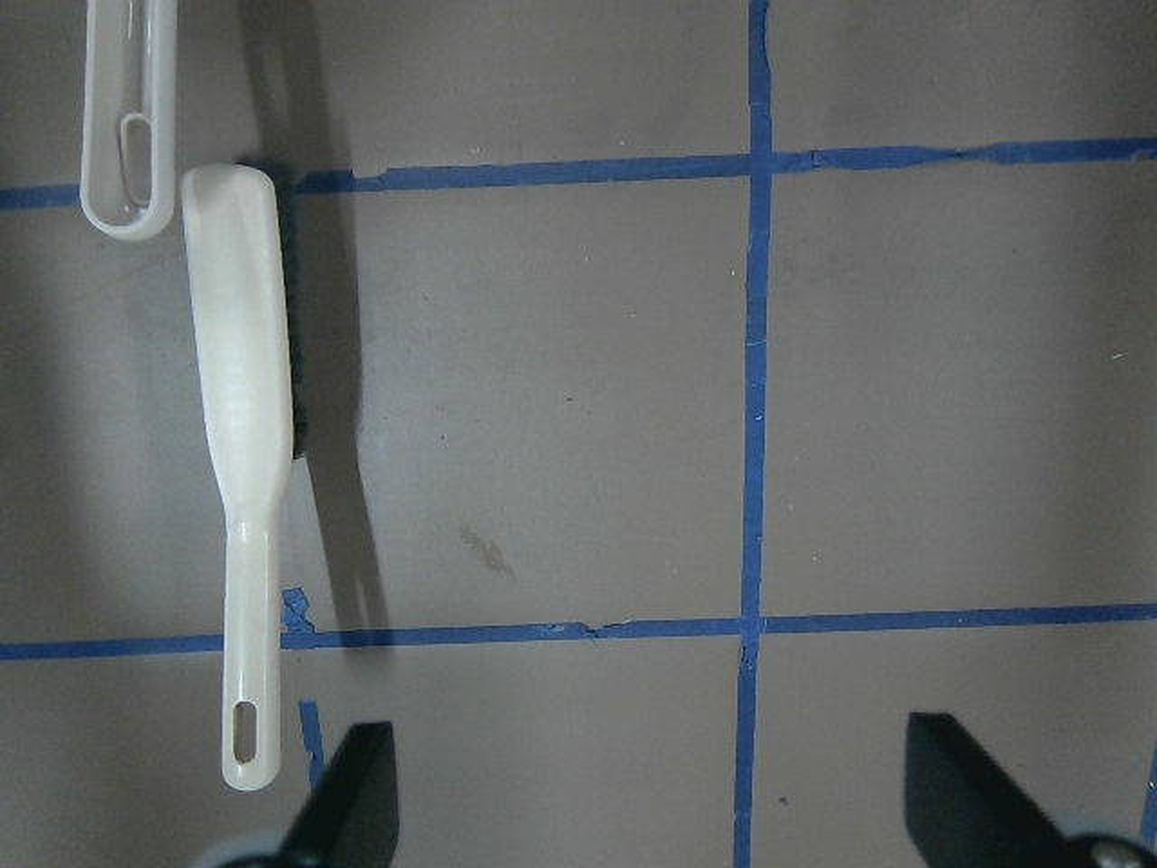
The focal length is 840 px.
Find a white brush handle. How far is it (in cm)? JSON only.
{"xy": [230, 203], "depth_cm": 34.5}
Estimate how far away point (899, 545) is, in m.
0.44
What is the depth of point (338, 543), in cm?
44.4
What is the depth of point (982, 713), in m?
0.47
